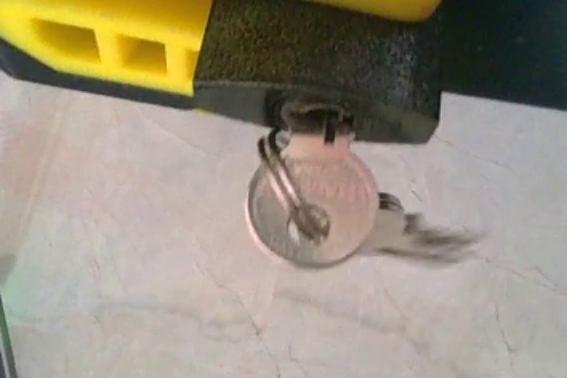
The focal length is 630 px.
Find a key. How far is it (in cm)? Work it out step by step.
Pixel: (311, 202)
Edge pixels: (312, 133), (312, 266)
Size in the image = 266 - 133 = 133 px
Physical size ~ 1.8 cm
Distance from the camera = focal length * physical size / size in the image = 630 * 1.8 / 133 = 8.5 cm
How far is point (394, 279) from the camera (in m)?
0.23
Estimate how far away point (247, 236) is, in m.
0.29
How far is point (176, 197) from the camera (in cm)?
33.5
